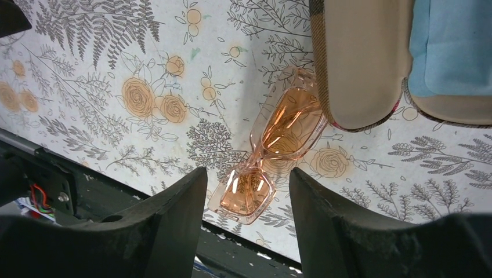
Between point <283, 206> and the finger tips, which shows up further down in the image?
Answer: point <283, 206>
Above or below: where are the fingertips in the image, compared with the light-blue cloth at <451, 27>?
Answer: below
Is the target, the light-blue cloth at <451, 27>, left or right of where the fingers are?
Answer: right
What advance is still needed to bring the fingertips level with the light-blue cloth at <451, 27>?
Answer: 0.053 m
